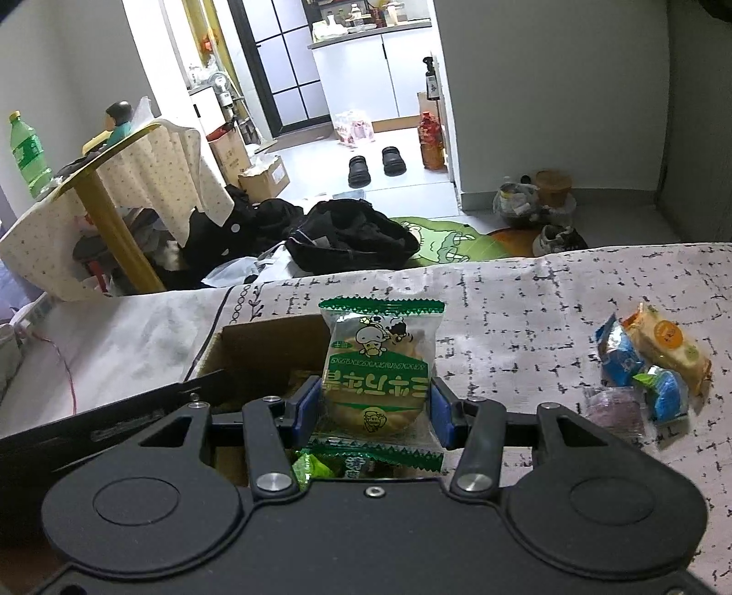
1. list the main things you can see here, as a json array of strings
["gripper", "packaged snack with green and clear wrapper", "open cardboard box", "small wrapped snacks", "white patterned cloth", "table with a tablecloth", "green bottle", "dark slippers", "black clothing or bags", "green mat", "white cabinets"]
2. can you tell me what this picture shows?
a gripper is holding a wrapped snack above an open cardboard box on a patterned cloth, with a few other wrapped snacks to the right and a cluttered room behind.
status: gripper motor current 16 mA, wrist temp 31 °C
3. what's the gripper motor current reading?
16 mA
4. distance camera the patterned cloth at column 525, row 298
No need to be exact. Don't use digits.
Thirty-two centimetres.
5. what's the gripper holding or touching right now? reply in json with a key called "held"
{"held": "a packaged snack in a green and clear wrapper"}
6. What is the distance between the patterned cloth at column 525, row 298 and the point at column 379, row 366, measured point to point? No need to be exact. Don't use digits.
Twenty-four centimetres.
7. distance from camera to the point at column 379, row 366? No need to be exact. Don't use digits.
Fourteen centimetres.
